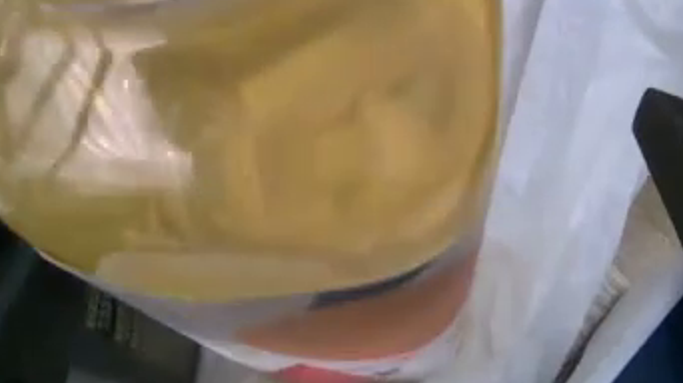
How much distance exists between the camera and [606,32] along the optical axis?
175 mm

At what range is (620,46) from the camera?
6.83 inches

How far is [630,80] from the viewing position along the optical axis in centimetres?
17.1

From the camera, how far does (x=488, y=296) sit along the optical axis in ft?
0.532

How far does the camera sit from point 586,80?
172 millimetres

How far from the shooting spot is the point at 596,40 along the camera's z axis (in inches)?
6.93

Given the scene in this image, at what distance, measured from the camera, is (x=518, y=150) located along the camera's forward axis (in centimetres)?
16.9

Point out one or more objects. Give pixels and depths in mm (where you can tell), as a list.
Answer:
- shopping bag (628, 32): 174 mm
- yellow drink bottle (248, 132)
